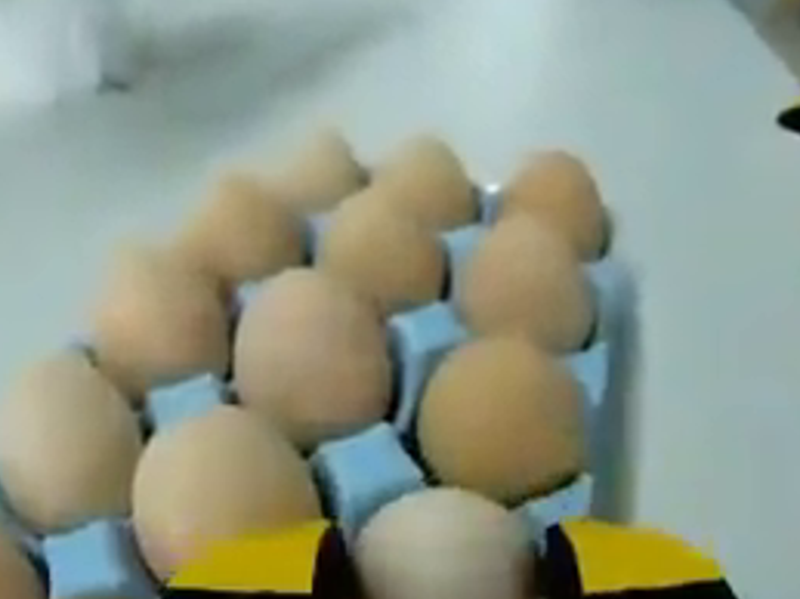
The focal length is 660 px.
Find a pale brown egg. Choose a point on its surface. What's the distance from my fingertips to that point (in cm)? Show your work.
Where the fingertips would meet: at (419, 470), depth ≈ 12.4 cm
Pale brown egg: at (310, 347), depth ≈ 14.8 cm
Forward = object depth − fingertip depth = 14.8 − 12.4 = 2.4 cm
Right of the fingertips ≈ -2.6 cm
Down from the fingertips ≈ -2.1 cm
Distance = √(forward² + right² + down²) = √(2.4² + (-2.6)² + (-2.1)²) = 4.1 cm
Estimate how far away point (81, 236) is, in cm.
28.1
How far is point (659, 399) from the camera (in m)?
0.203
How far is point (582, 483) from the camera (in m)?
0.135
